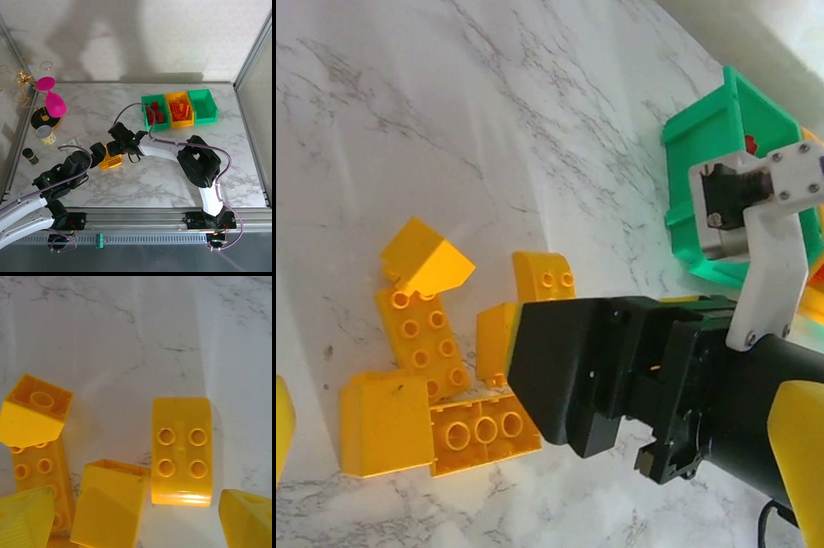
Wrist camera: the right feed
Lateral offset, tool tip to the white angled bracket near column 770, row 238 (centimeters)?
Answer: 8.6 centimetres to the right
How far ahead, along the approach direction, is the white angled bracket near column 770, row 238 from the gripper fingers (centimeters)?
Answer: 8.5 centimetres
